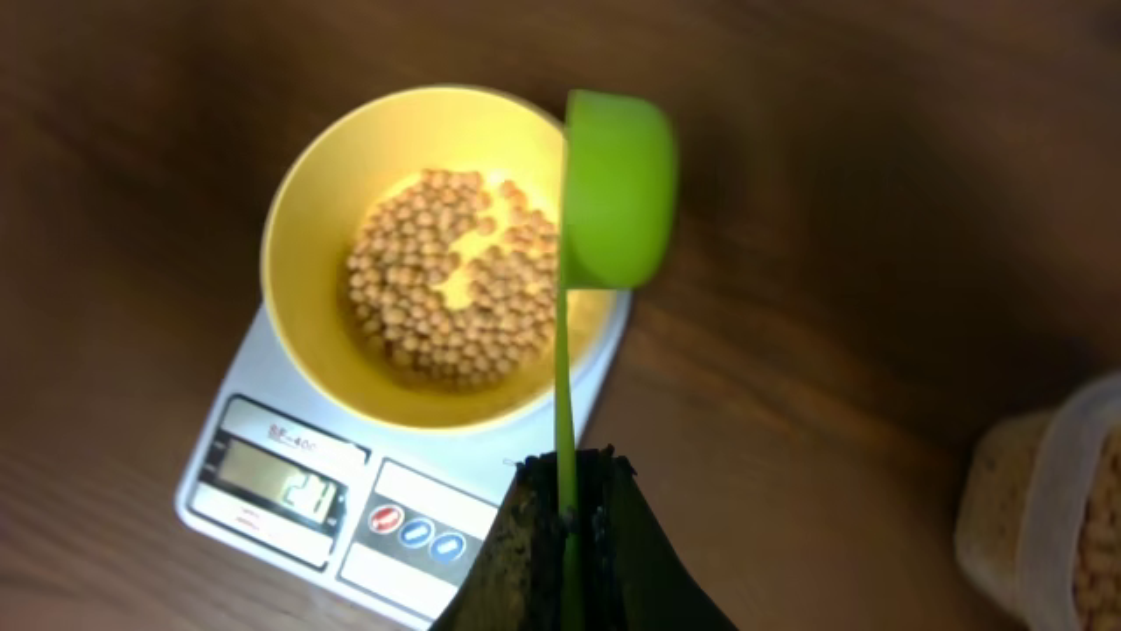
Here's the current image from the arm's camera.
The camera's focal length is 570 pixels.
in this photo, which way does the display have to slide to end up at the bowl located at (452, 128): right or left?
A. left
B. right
B
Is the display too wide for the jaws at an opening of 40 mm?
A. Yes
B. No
B
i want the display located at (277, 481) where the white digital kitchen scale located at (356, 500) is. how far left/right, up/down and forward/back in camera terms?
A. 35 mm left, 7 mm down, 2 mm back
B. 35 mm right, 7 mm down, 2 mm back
B
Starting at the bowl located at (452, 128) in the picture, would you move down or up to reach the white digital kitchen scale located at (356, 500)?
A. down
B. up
A
